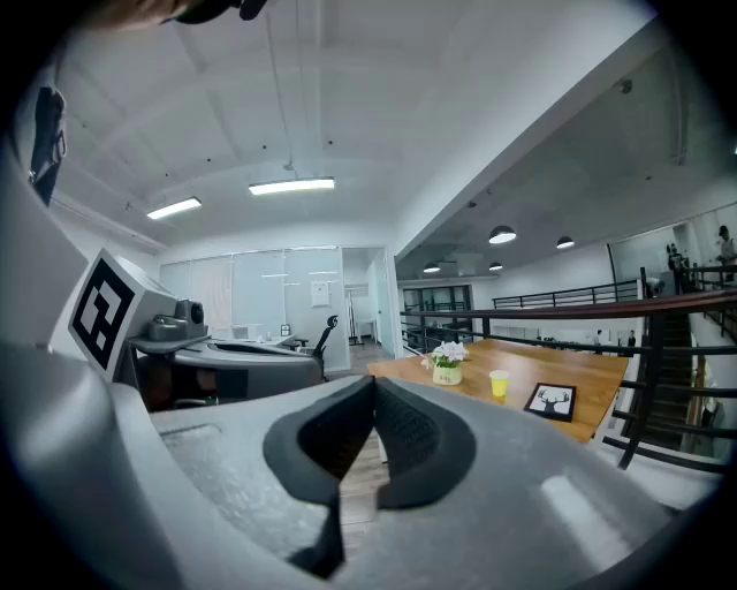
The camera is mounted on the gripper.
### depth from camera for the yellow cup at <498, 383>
About 0.50 m

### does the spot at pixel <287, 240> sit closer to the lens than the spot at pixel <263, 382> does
No

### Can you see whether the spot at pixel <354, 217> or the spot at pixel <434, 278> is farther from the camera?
The spot at pixel <434, 278>

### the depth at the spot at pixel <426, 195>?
About 2.14 m

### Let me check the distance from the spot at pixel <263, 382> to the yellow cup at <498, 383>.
About 0.71 m

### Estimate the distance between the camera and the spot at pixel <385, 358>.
About 3.65 m

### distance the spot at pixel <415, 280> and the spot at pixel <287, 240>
About 4.18 m

